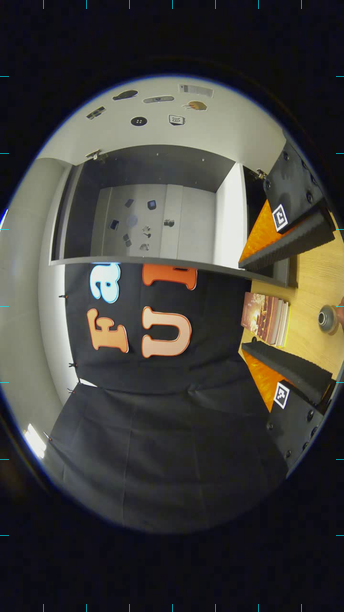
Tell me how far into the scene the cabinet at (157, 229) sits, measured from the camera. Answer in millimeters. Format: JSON {"value_mm": 544}
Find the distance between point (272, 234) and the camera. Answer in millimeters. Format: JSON {"value_mm": 77}
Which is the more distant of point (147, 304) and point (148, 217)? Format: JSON {"value": "point (147, 304)"}
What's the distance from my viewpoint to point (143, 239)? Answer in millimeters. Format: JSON {"value_mm": 557}
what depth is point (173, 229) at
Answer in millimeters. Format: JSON {"value_mm": 541}
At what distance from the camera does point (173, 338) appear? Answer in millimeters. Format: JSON {"value_mm": 841}
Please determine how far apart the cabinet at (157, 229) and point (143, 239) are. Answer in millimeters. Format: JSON {"value_mm": 76}
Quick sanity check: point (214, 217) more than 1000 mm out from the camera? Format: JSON {"value": false}
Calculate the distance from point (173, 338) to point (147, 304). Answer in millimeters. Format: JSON {"value_mm": 249}
